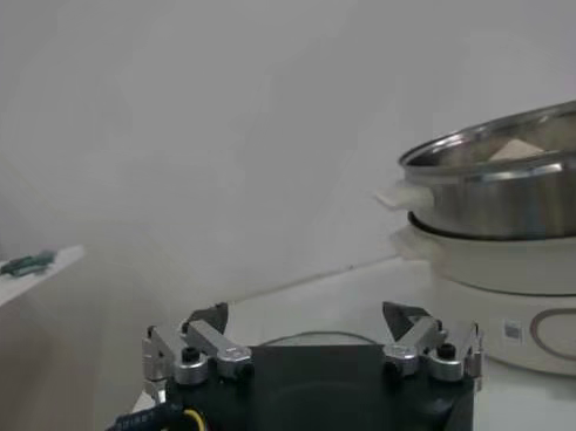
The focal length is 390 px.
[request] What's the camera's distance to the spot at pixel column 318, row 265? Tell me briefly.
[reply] Estimated at 0.758 m.
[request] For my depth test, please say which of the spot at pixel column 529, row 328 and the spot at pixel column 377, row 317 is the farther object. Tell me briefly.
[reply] The spot at pixel column 377, row 317 is the more distant one.
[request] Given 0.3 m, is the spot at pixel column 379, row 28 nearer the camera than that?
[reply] No.
